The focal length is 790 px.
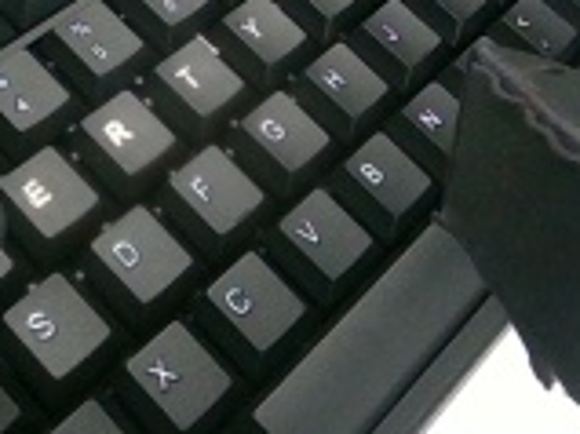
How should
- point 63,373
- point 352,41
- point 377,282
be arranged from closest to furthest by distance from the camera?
1. point 63,373
2. point 377,282
3. point 352,41

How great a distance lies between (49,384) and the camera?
4.83 inches

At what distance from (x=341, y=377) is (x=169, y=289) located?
0.033 meters

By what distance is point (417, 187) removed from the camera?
15.7 cm

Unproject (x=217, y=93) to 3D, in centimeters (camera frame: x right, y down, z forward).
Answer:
(-1.4, -2.4, 15.1)

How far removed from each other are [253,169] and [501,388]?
0.217ft

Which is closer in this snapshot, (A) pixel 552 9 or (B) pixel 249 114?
(B) pixel 249 114

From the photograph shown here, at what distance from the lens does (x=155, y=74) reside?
0.149 metres

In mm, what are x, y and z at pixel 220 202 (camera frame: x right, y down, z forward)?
(-13, -3, 143)

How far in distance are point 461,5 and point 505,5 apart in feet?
0.050

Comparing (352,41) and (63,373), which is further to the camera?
(352,41)

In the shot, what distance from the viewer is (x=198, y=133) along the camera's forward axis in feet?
0.487

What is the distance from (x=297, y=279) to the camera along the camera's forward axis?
0.145 meters

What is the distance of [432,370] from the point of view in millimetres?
148

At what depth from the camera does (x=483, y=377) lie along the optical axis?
0.545 feet

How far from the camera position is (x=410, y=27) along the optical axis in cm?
17.1

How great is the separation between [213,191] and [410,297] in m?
0.040

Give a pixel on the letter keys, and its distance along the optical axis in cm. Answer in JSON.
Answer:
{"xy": [275, 12], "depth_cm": 16.2}
